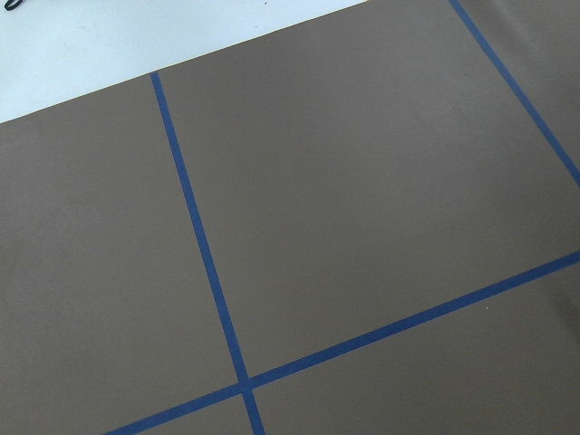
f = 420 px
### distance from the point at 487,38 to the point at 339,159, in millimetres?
252 mm

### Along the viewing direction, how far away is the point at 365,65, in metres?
0.522 m

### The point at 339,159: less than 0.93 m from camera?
yes

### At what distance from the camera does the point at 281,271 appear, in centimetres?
43.4 cm

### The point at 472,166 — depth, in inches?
18.2 in

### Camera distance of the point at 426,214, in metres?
0.446 m

